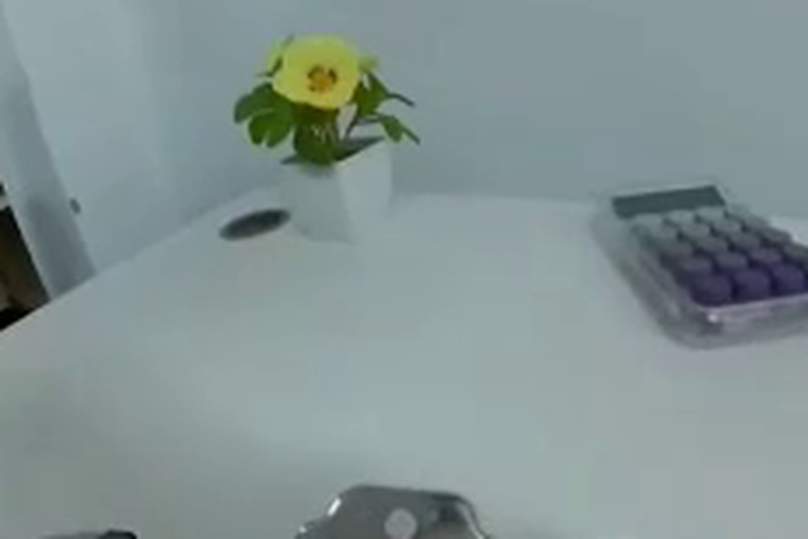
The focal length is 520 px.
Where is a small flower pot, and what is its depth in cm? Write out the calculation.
Location: (344, 201)
Opposite edges: (281, 192), (390, 192)
Apparent size = 390 - 281 = 109 px
True size ≈ 8.7 cm
Depth = focal length × true size / apparent size = 520 × 8.7 / 109 = 41.5 cm
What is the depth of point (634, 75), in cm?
41.8
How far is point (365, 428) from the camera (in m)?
0.227
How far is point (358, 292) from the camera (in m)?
0.339
